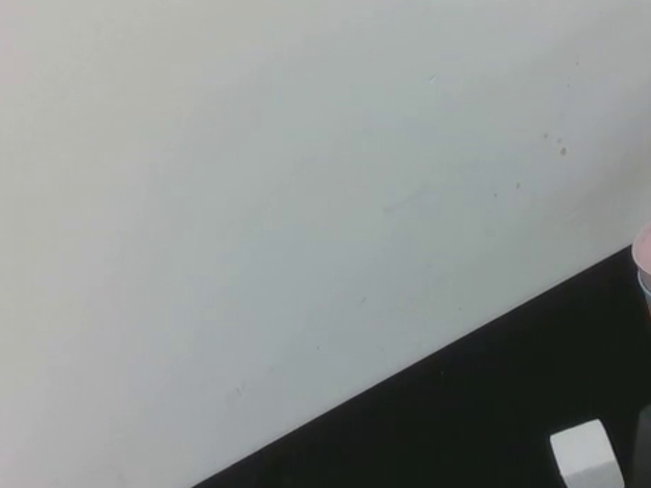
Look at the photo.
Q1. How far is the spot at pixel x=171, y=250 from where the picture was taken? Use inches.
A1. 23.7 inches

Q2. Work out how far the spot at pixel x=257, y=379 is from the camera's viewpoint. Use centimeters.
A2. 66.7 centimeters

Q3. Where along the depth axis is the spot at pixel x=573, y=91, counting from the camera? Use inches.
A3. 25.0 inches

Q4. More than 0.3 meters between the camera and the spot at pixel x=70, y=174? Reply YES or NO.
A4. YES

